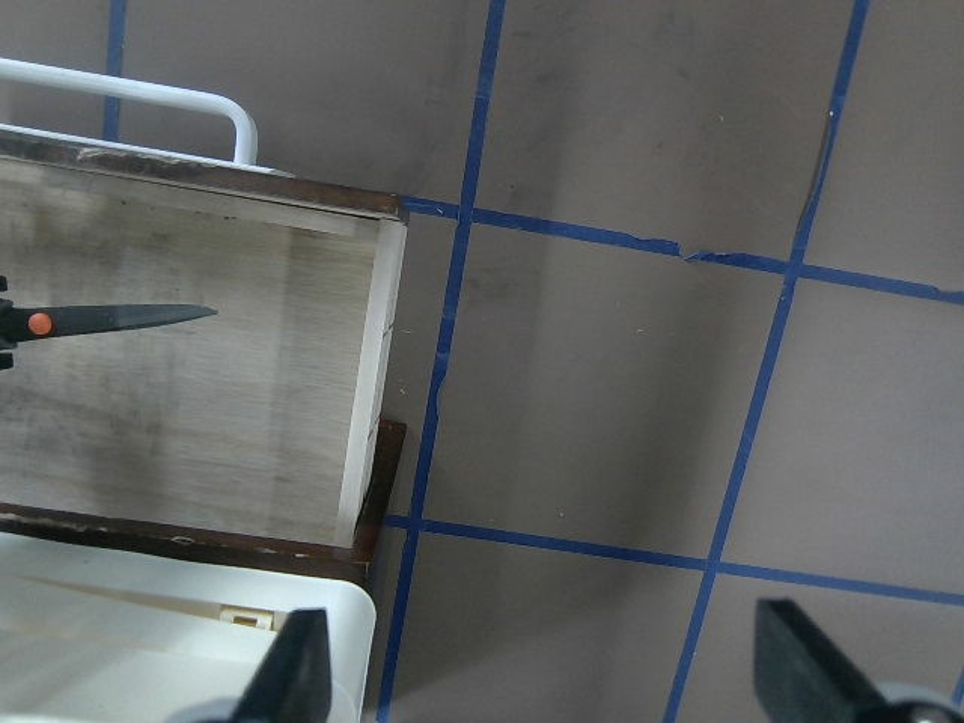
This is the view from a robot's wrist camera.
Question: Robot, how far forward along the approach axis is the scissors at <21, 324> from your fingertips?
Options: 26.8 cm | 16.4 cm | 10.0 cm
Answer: 16.4 cm

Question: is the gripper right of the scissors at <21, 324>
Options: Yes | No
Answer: Yes

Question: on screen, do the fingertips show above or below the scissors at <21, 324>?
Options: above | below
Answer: below

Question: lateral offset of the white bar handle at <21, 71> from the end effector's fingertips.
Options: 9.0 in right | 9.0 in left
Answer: 9.0 in left

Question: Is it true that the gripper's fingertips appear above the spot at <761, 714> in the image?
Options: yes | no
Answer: yes

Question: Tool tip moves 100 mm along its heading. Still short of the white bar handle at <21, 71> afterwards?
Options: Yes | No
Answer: Yes

